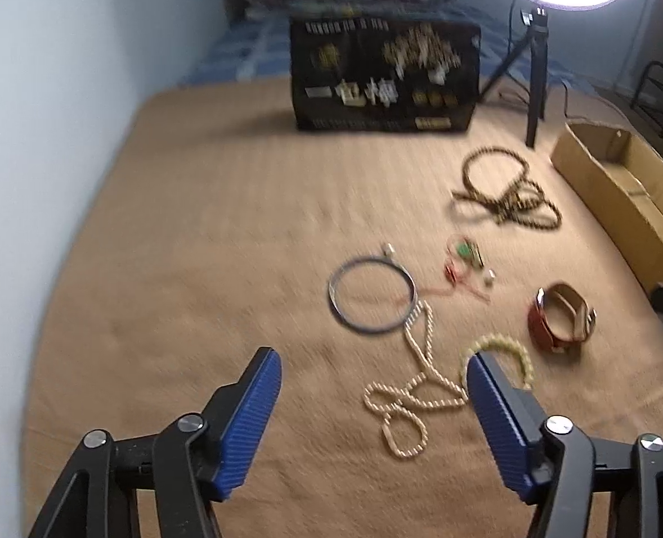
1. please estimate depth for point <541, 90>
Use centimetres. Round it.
37 cm
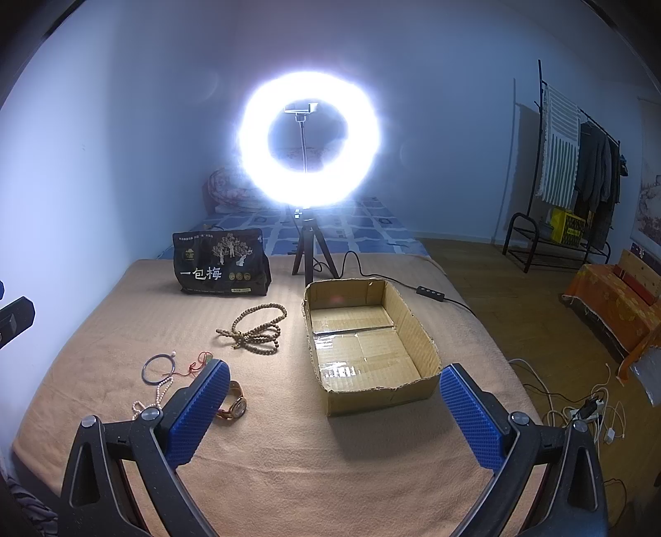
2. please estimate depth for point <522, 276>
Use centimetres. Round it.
143 cm
